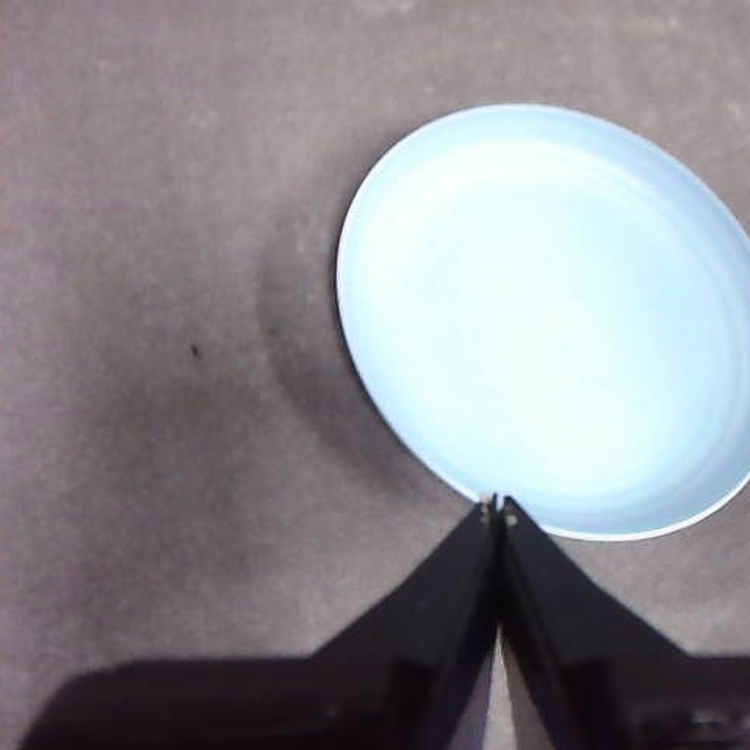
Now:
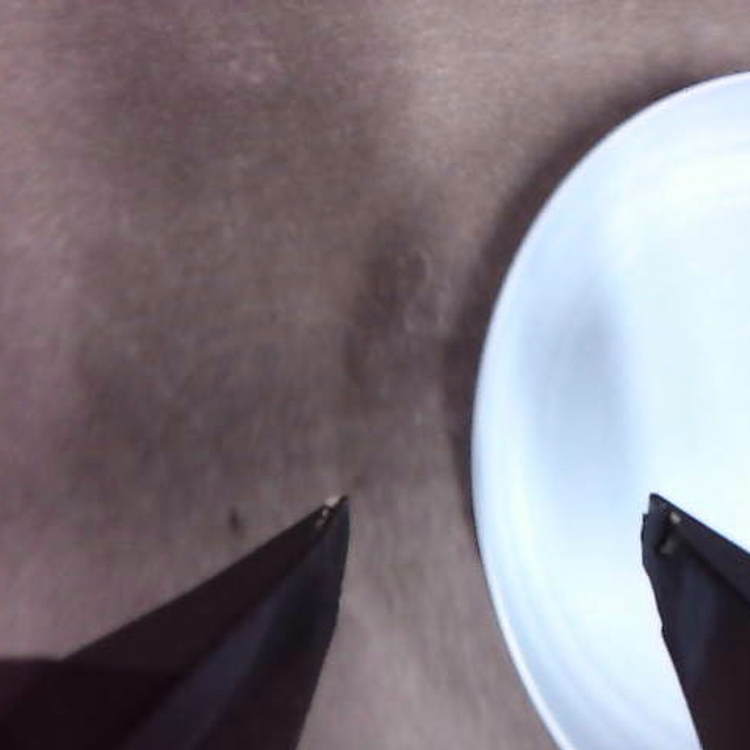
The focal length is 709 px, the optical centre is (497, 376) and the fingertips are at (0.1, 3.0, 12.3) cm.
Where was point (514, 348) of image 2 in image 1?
[368, 258]
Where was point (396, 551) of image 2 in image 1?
[299, 369]
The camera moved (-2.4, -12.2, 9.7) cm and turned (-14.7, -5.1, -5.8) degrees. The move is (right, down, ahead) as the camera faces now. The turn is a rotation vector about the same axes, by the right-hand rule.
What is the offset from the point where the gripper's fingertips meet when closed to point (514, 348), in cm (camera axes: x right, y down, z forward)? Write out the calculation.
Match in image 1: (368, 258)
Lens distortion: small
Corrected for the turn = (368, 258) rotated by (14.7, 5.1, 5.8) degrees = (448, 50)
Shift in y = 50 - 348 = -298 px
Pixels from centre = 50 - 376 = -326 px
Depth = (focal length × move down - pixels from centre × move ahead) / shift = (709 × (-12.2) - (-326) × 9.7) / (-298) = (-8649.8 - (-3162.2)) / (-298) = -5487.6 / (-298) = 18.4 cm
Right of the camera = (x - centre x) × depth / focal length = (514 - 497) × 18.4 / 709 = 0.4 cm
Down from the camera = (y - centre y) × depth / focal length = (348 - 376) × 18.4 / 709 = -0.7 cm
Offset = (right, down, depth) - fingertips = (0.4, -0.7, 18.4) - (0.1, 3.0, 12.3) = (0.3, -3.7, 6.1) cm
Between the fingers? no
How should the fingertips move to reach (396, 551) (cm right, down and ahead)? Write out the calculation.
Match in image 1: (299, 369)
Lens distortion: small
Corrected for the turn = (299, 369) rotated by (14.7, 5.1, 5.8) degrees = (370, 167)
Shift in y = 167 - 551 = -384 px
Pixels from centre = 167 - 376 = -209 px
Depth = (focal length × move down - pixels from centre × move ahead) / shift = (709 × (-12.2) - (-209) × 9.7) / (-384) = (-8649.8 - (-2027.3)) / (-384) = -6622.5 / (-384) = 17.2 cm
Right of the camera = (x - centre x) × depth / focal length = (396 - 497) × 17.2 / 709 = -2.5 cm
Down from the camera = (y - centre y) × depth / focal length = (551 - 376) × 17.2 / 709 = 4.2 cm
Offset = (right, down, depth) - fingertips = (-2.5, 4.2, 17.2) - (0.1, 3.0, 12.3) = (-2.6, 1.2, 4.9) cm
Between the fingers? no
